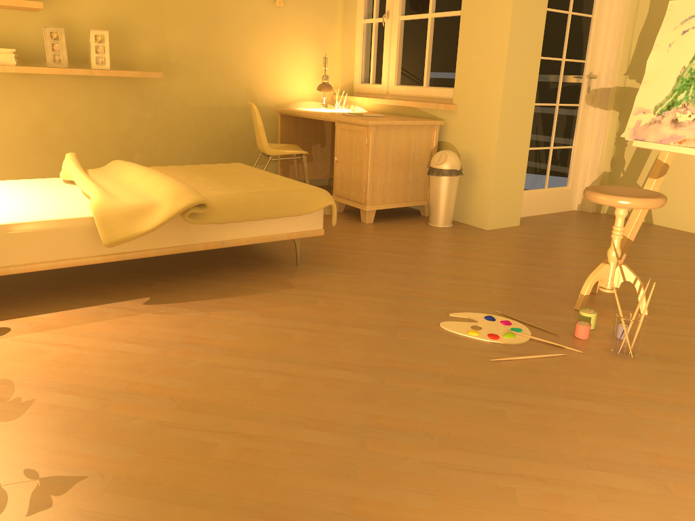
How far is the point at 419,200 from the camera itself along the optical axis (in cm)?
456

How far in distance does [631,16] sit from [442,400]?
398 centimetres

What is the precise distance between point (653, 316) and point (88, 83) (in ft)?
13.1

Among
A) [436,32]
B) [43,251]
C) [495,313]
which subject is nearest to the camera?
[43,251]

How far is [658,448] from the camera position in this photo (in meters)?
1.74

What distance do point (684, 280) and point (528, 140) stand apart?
1468mm

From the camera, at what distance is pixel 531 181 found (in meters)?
4.71

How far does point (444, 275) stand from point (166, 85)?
2.84 m

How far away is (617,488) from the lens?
5.11 ft

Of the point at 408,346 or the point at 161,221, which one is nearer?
the point at 408,346

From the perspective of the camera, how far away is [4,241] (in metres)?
2.39

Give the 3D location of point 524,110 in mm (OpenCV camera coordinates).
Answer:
(1227, -1039, 4161)

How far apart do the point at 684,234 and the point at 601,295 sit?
6.11ft

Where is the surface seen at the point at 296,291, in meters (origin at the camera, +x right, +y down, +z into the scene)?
(-0.25, 0.15, 2.89)

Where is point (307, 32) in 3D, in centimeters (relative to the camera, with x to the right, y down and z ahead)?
(-35, -200, 526)

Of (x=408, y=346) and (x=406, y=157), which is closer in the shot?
(x=408, y=346)

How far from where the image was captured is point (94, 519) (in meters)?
1.37

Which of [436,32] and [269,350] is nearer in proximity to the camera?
[269,350]

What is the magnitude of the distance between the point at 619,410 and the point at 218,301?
5.50 ft

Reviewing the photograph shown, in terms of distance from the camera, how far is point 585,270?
3422mm

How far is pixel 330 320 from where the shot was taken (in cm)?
255

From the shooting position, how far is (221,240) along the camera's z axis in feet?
9.58

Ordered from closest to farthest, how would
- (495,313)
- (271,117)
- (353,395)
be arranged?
(353,395), (495,313), (271,117)
